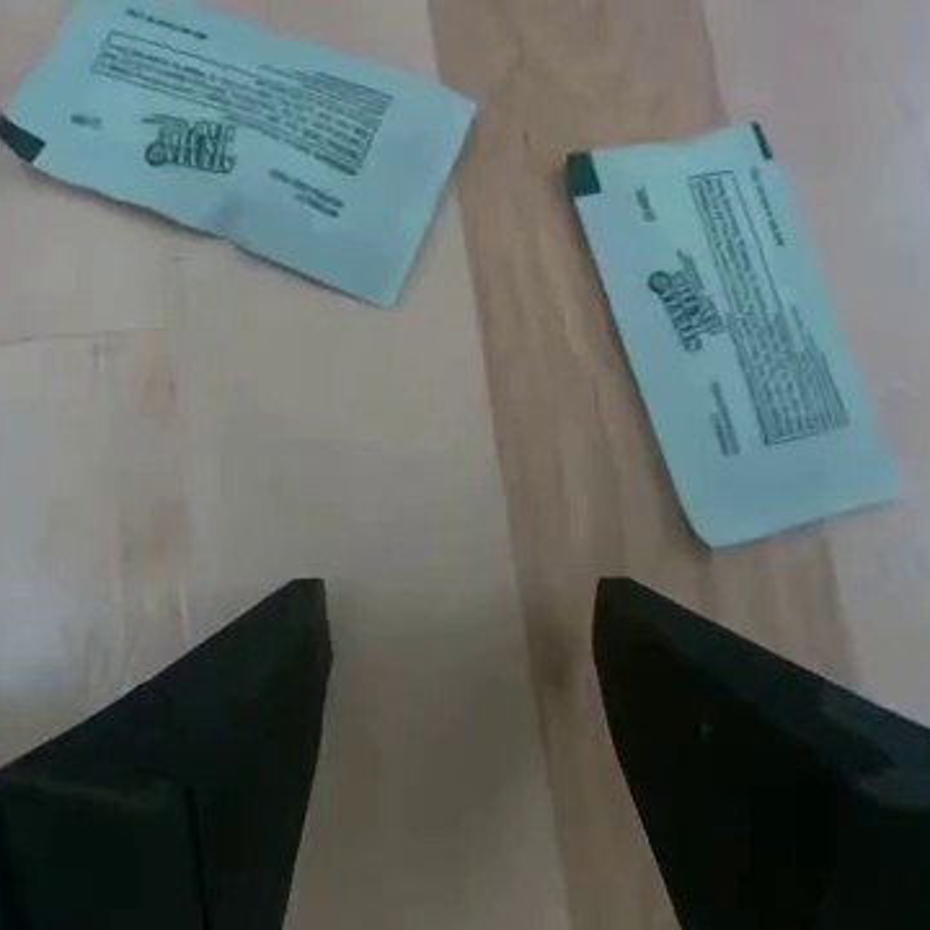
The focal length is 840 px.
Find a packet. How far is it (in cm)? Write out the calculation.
Pixel: (213, 120)
Edge pixels: (48, 53), (435, 205)
Size in the image = √((435 - 48)² + (205 - 53)²) = 416 px
True size ≈ 6.2 cm
Distance from the camera = focal length · true size / size in the image = 840 · 6.2 / 416 = 12.5 cm
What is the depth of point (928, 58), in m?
0.142
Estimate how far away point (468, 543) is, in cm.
11.6
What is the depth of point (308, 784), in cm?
9.7
